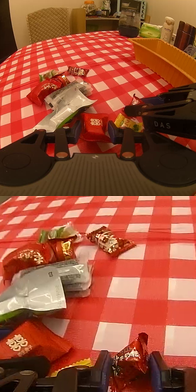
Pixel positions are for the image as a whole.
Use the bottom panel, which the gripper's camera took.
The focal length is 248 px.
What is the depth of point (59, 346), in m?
0.18
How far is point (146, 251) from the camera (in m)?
0.26
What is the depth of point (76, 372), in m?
0.09
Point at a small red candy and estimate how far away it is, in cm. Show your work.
Pixel: (129, 362)
Endpoints: (119, 351), (141, 376)
Size in pixels = sqrt((141 - 119)**2 + (376 - 351)**2) = 33 px
Physical size ~ 2.1 cm
Depth = focal length * physical size / size in pixels = 248 * 2.1 / 33 = 15.8 cm
